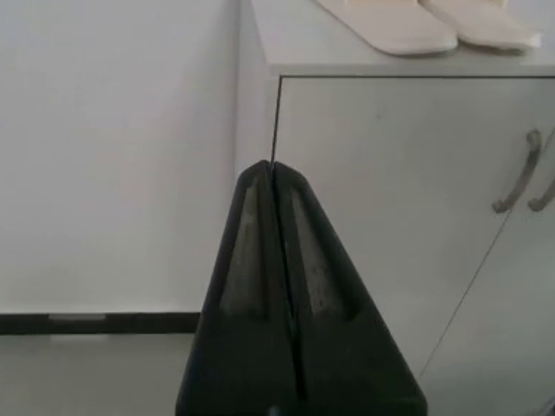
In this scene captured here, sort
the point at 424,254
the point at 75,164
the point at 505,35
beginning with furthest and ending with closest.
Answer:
the point at 75,164 > the point at 424,254 > the point at 505,35

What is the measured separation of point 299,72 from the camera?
232 millimetres

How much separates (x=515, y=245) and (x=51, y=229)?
486 mm

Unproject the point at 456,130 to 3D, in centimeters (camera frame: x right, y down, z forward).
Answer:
(9.8, -4.3, 26.9)

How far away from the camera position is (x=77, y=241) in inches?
22.39

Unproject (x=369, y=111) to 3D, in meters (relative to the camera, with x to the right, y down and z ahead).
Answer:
(0.048, -0.051, 0.252)

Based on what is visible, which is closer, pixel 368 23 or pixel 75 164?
pixel 368 23

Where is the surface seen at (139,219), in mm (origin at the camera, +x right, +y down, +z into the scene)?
(-166, 14, 553)

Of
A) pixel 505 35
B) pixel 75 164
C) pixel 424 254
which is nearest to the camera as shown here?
pixel 505 35

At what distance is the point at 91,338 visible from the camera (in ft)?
2.37

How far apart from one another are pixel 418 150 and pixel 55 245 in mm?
471

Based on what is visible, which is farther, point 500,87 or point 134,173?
point 134,173

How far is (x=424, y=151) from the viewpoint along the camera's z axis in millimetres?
278

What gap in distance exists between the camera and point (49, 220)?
53.8cm

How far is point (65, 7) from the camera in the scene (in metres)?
0.37

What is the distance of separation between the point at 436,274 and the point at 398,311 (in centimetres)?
6.2

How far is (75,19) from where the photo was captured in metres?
0.38

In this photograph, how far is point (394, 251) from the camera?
34.9 centimetres

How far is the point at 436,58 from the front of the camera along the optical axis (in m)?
0.24

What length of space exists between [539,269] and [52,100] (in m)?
0.44

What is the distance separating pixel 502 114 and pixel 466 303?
0.20m

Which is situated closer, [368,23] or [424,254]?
[368,23]

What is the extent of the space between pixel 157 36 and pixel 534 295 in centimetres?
38.6
